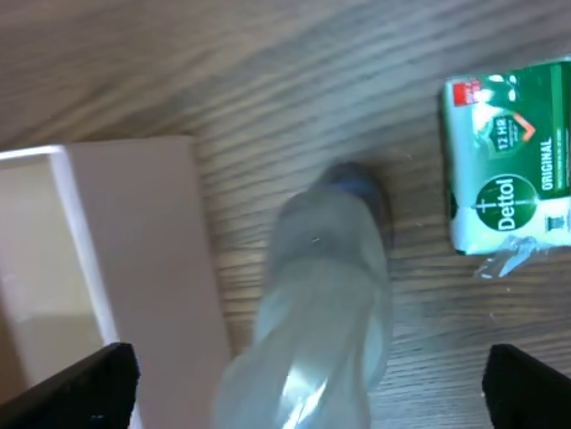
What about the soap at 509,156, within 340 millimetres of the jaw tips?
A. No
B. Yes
B.
